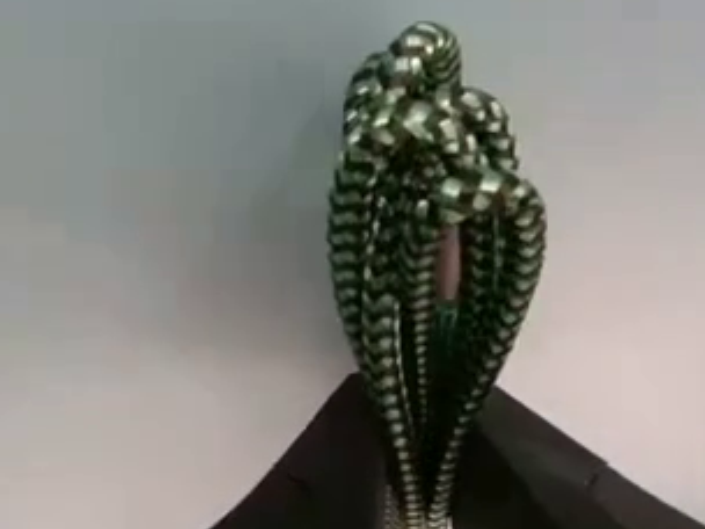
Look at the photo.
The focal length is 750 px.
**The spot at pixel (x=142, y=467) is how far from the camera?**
Maybe 0.137 metres.

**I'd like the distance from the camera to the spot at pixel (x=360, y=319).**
I'd say 0.086 metres.

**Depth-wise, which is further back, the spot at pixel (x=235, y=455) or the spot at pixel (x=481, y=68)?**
I think the spot at pixel (x=235, y=455).

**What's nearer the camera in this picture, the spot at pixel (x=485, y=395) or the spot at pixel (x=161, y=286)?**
The spot at pixel (x=485, y=395) is nearer the lens.

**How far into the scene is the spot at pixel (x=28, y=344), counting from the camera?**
The depth is 0.117 metres.

